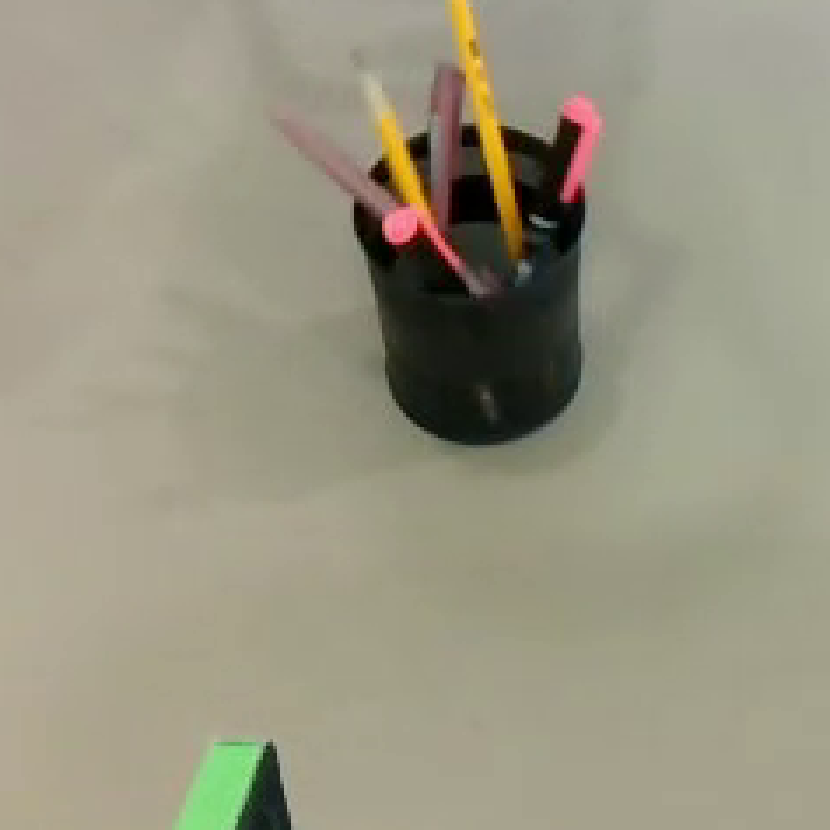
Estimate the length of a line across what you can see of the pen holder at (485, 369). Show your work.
Real size ≈ 10.8 cm
Edge pixels: (459, 168), (516, 436)
Size in pixels = √((516 - 459)² + (436 - 168)²) = 274 px
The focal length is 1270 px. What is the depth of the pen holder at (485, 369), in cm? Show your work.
Distance = focal length · real size / size in pixels = 1270 · 10.8 / 274 = 50.1 cm
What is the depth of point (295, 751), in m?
0.439
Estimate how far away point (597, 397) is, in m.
0.522
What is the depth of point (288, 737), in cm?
44.1
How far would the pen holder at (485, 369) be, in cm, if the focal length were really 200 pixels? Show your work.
Distance = focal length · real size / size in pixels = 200 · 10.8 / 274 = 7.9 cm
